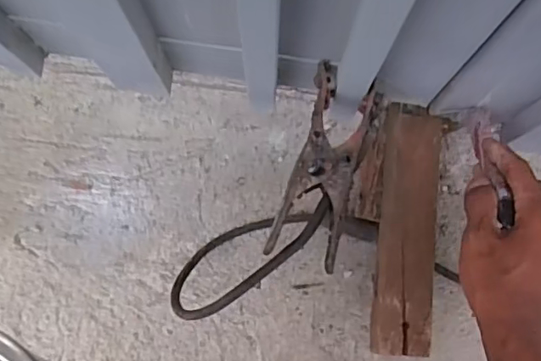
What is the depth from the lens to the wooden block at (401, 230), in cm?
55.1
